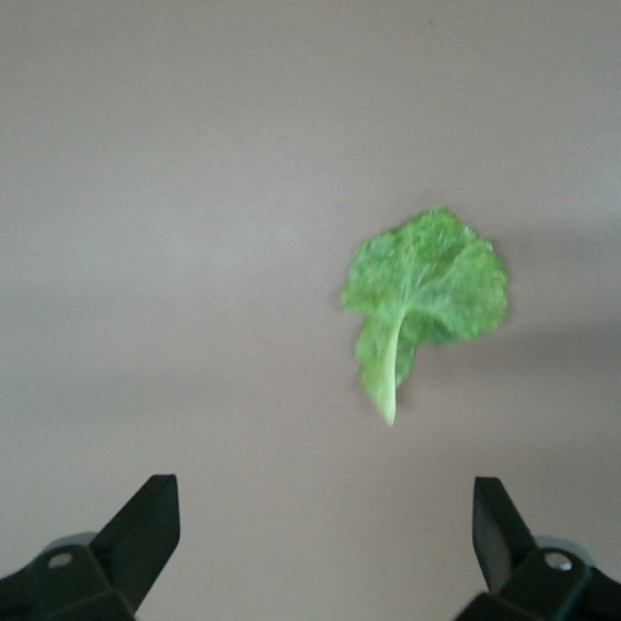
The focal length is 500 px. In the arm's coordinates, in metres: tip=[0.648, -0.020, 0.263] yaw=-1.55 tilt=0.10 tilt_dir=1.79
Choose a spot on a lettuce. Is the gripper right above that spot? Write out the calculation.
Lettuce: at (424, 291)
Going straight down, the gripper lands at: (374, 357)
Offset right in the picture ≈ 0.042 m
Offset up in the picture ≈ 0.054 m
Picture right, in the arm's axes = (cos(yaw), sin(yaw)) = (cos(-1.55), sin(-1.55)) = (0.021, -1.000)
Picture up, in the arm's axes = (-sin(yaw), cos(yaw)) = (1.000, 0.021)
Move = offset right × picture right + offset up × picture up = 0.042 × (0.021, -1.000) + 0.054 × (1.000, 0.021) = (0.055, -0.041) m
New position = tip + move = (0.648, -0.020) + (0.055, -0.041) = (0.703, -0.061) m
Length of the move = √(0.055² + (-0.041)²) = 0.069 m
Lined up (within 0.02 m)? 0.069 ≥ 0.02, so no
